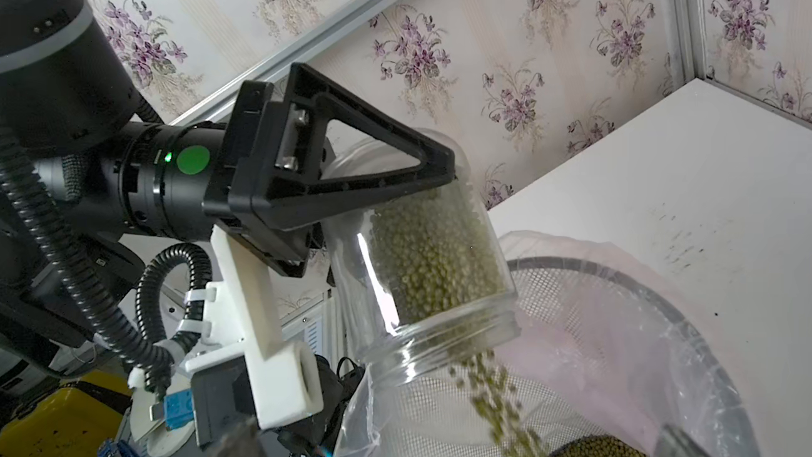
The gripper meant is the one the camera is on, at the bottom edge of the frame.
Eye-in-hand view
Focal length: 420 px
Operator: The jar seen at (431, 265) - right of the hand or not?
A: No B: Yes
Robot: A
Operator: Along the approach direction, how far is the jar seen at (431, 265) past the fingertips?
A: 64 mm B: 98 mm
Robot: B
